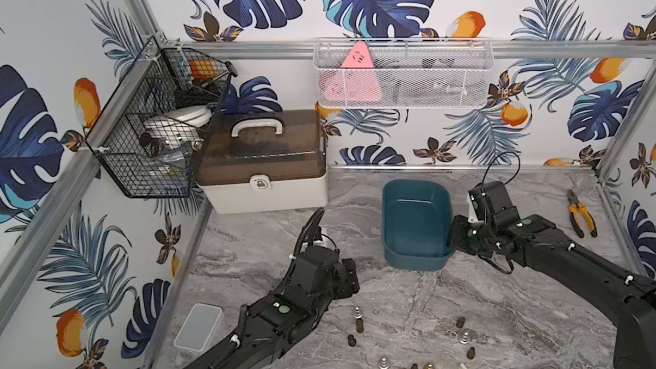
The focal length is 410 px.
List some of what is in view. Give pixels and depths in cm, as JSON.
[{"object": "white storage case brown lid", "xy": [264, 161], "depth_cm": 103.2}, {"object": "black wire basket", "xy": [151, 128], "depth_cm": 81.6}, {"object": "pink triangle card", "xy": [361, 88], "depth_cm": 90.0}]
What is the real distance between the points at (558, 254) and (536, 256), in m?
0.04
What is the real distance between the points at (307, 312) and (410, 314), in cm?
36.5
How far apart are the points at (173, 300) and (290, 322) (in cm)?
58.0
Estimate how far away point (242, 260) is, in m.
1.03
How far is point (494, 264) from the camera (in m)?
0.75
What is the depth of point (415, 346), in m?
0.90
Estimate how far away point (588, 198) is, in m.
1.18
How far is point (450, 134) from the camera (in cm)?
118.3
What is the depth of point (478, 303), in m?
0.97
